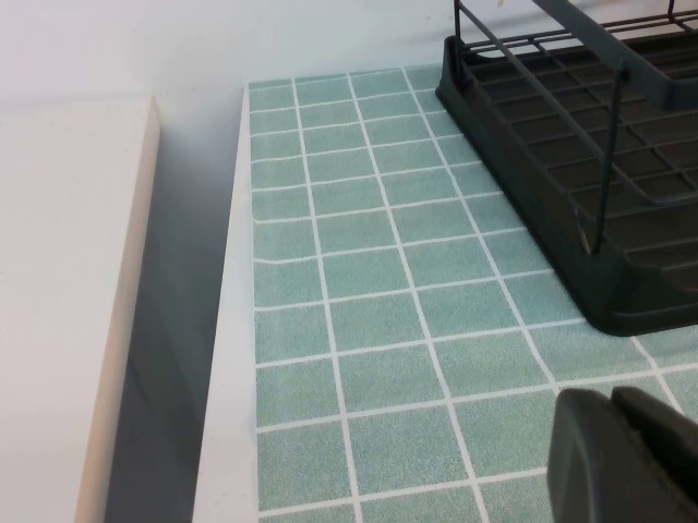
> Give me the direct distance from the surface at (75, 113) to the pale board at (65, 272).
Looks like 24.2 cm.
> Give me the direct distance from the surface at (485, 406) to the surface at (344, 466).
Looks like 7.6 cm.
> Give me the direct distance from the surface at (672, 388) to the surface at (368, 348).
Looks like 15.3 cm.
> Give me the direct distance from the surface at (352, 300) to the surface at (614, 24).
Looks like 38.9 cm.
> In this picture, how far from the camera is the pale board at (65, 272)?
It's roughly 43.1 cm from the lens.
